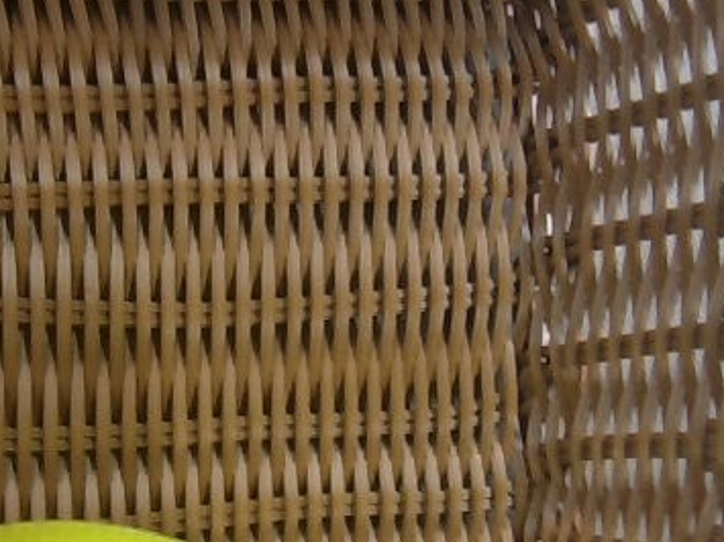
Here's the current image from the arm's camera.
Can you tell how far pixel 627,518 is from the camera? Roughly is fine.

Around 8 in.

Work out how far pixel 688,473 is from the camera's viewpoint. Roughly is fine.

Around 7 in.

Could you check if pixel 392,294 is closer to the camera than 20 in? Answer yes or no.

Yes.

Give me the range from the camera to pixel 594,422. Roughly is fine.

Around 8 in.

What is the depth value of pixel 661,170? Roughly is fine.

Around 8 in.

